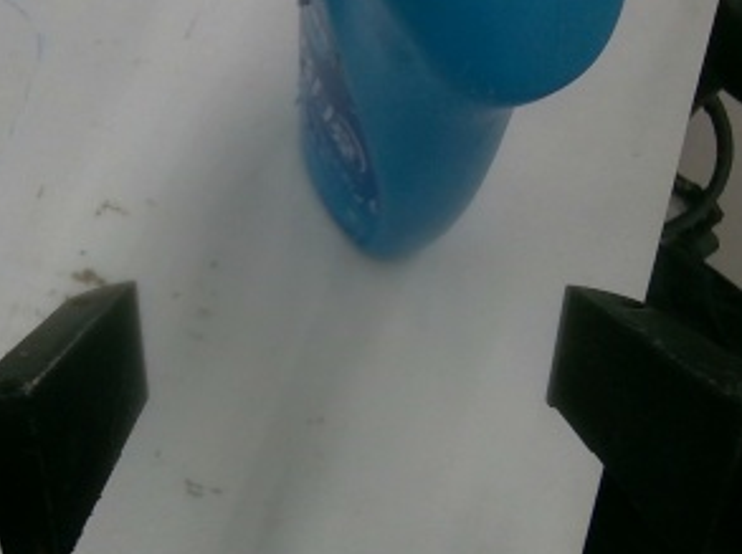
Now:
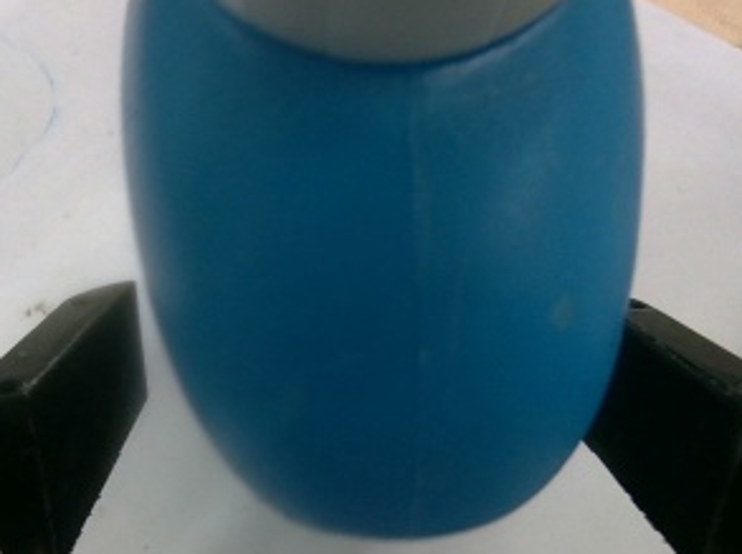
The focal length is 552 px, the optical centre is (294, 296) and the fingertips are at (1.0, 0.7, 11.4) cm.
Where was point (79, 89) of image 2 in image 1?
[53, 12]
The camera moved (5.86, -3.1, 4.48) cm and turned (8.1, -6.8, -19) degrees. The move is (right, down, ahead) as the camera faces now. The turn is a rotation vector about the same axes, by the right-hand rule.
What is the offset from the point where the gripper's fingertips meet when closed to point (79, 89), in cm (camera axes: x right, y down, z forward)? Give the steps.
Same point in image 1: (53, 12)
Lens distortion: small
Corrected for the turn = (53, 12) rotated by (-8.1, 6.8, 19) degrees = (221, 65)
Shift in x = 221 - 79 = 142 px
Pixels from centre = 221 - 294 = -73 px
Depth = (focal length * move right - pixels from centre * move ahead) / shift = (552 * 5.86 - (-73) * 4.48) / 142 = (3234.72 - (-327.04)) / 142 = 3561.76 / 142 = 25.1 cm
Right of the camera = (x - centre x) * depth / focal length = (79 - 294) * 25.1 / 552 = -9.8 cm
Down from the camera = (y - centre y) * depth / focal length = (89 - 296) * 25.1 / 552 = -9.4 cm
From the fingertips = (right, down, depth) - fingertips = (-9.8, -9.4, 25.1) - (1.0, 0.7, 11.4) = (-10.8, -10.1, 13.7) cm
Is that point where the fingertips would close? no
